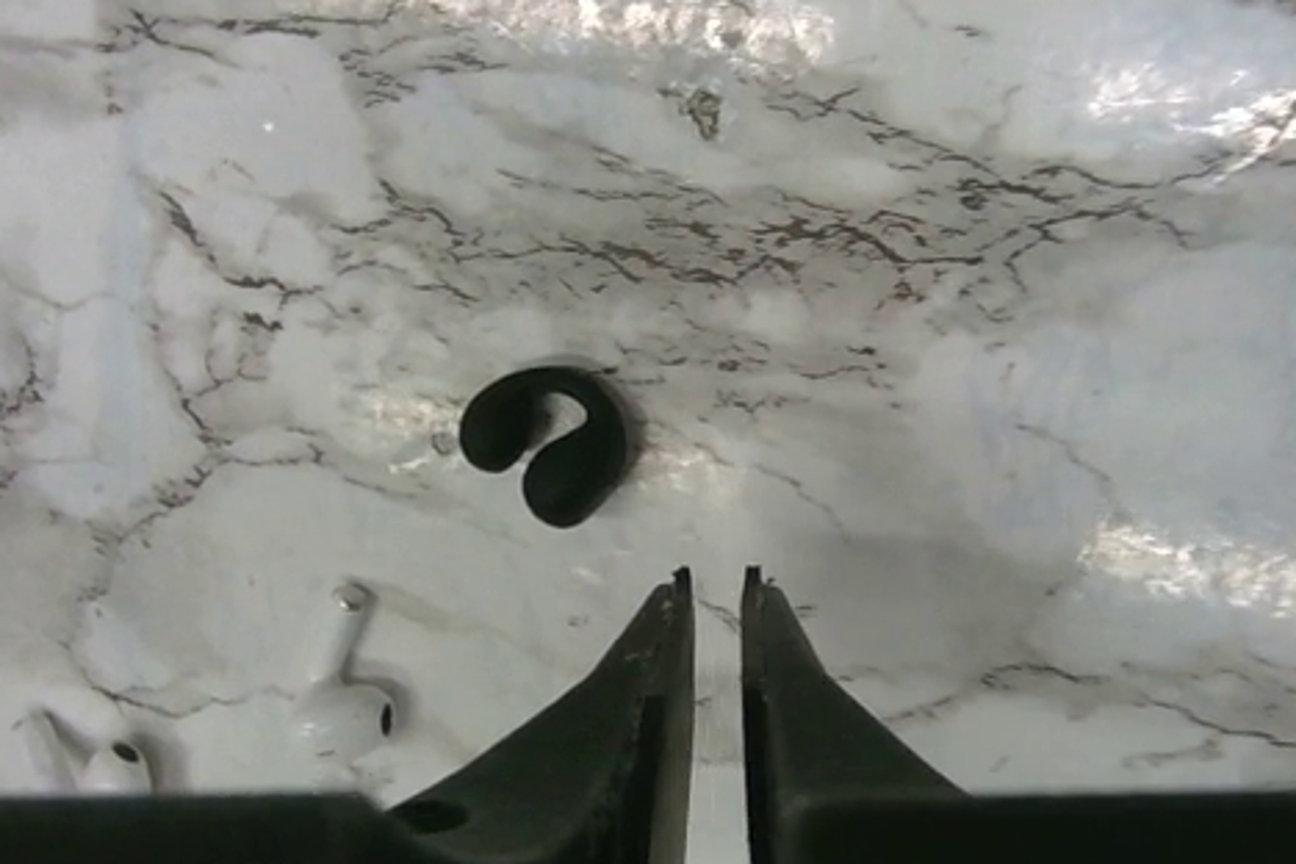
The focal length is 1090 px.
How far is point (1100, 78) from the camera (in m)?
0.152
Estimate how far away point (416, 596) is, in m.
0.193
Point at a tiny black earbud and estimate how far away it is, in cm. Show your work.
Location: (574, 474)
Opposite edges: (492, 385), (614, 485)
Apparent size = sqrt((614 - 492)^2 + (485 - 385)^2) = 158 px
Actual size: about 2.6 cm
Distance = focal length * actual size / apparent size = 1090 * 2.6 / 158 = 17.9 cm
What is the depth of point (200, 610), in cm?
20.2
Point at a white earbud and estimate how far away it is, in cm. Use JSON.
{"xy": [347, 713], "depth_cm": 19.3}
